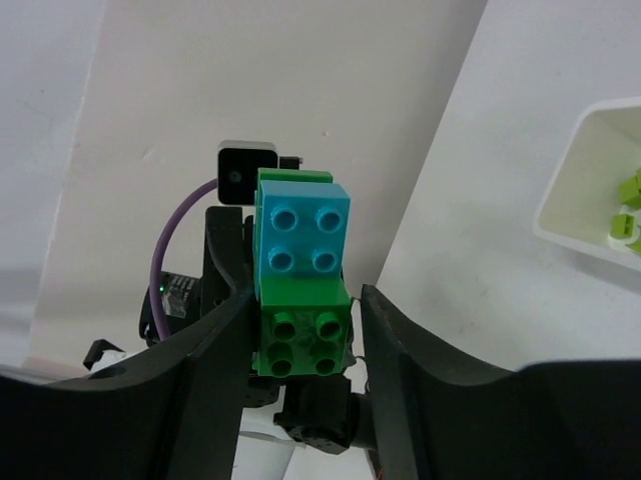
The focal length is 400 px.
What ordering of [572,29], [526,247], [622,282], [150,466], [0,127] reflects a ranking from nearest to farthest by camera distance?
[150,466] → [622,282] → [526,247] → [572,29] → [0,127]

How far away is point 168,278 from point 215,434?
241mm

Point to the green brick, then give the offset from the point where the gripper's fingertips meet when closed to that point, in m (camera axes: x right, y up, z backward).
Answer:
[303, 345], offset (-0.001, -0.016, 0.013)

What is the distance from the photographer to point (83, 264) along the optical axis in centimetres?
67.1

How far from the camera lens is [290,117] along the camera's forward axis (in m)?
0.669

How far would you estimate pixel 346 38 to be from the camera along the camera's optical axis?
65.1 centimetres

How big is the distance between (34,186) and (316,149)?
0.501m

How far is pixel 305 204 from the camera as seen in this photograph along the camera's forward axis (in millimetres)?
129

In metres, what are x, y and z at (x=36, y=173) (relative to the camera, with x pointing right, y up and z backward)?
(-0.499, 0.121, -0.682)

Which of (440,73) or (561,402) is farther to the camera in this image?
(440,73)

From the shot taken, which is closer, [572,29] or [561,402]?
[561,402]

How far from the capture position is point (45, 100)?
654 millimetres

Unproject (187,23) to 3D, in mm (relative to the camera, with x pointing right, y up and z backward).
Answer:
(-209, 340, -607)

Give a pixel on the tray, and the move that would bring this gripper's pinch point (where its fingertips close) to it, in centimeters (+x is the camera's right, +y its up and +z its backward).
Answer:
(573, 175), offset (18.3, 6.7, -12.8)

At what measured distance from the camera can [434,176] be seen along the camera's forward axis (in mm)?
609

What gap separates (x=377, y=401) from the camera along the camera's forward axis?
111 millimetres

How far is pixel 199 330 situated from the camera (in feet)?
0.330

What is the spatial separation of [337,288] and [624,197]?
246mm

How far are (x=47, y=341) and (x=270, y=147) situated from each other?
66.0 centimetres
